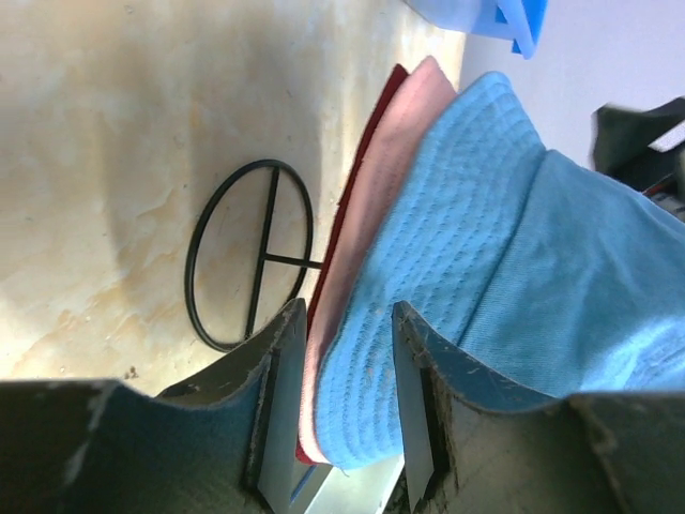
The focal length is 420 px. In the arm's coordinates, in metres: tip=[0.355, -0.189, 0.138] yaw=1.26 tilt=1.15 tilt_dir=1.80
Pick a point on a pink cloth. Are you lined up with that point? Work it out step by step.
Pink cloth: pixel (424, 95)
Where the gripper would land if lowered straight down: (123, 253)
Gap right in the picture ≈ 0.069 m
Gap up in the picture ≈ 0.070 m
Picture right, in the arm's axes = (cos(yaw), sin(yaw)) = (cos(1.26), sin(1.26)) = (0.306, 0.952)
Picture up, in the arm's axes = (-sin(yaw), cos(yaw)) = (-0.952, 0.306)
Move = gap right · picture right + gap up · picture up = 0.069 · (0.306, 0.952) + 0.070 · (-0.952, 0.306) = (-0.046, 0.087) m
Target = tip + move = (0.355, -0.189) + (-0.046, 0.087) = (0.309, -0.102) m
Length of the move = √((-0.046)² + 0.087²) = 0.098 m
Lined up (within 0.02 m)? 0.098 ≥ 0.02, so no
